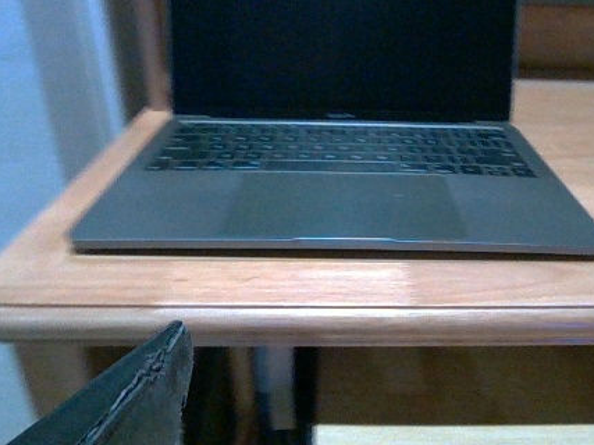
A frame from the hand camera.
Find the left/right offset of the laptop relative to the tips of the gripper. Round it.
left 1 inch
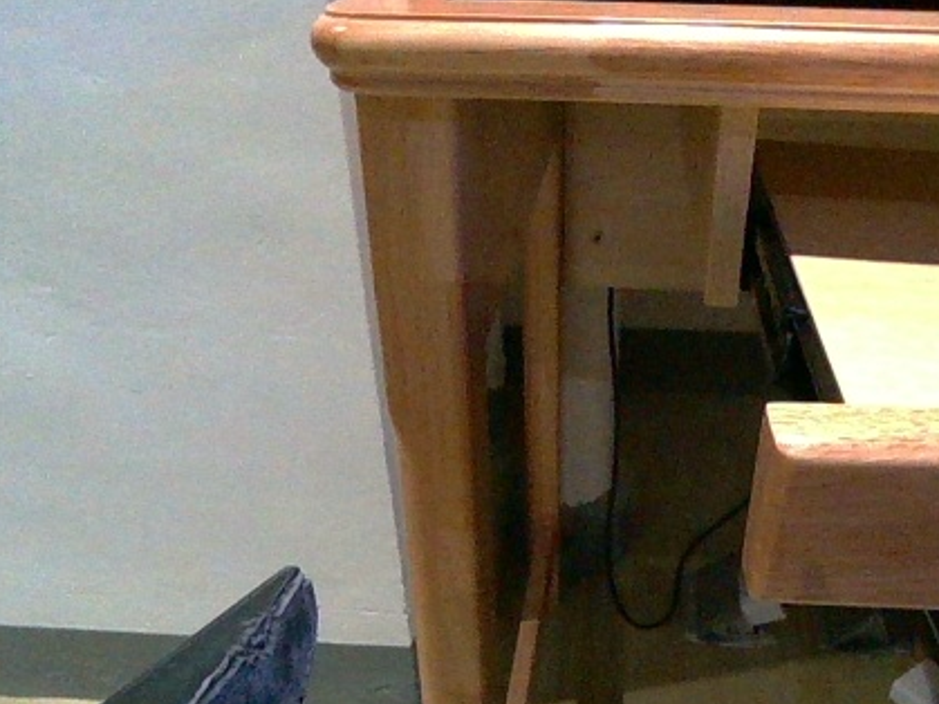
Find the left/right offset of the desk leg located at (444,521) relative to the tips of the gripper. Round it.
left 3 inches
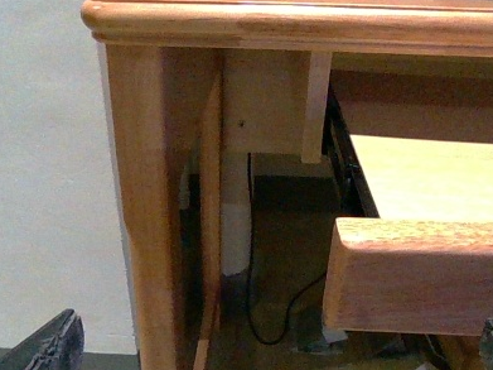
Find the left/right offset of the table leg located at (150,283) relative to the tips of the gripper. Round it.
left 3 inches
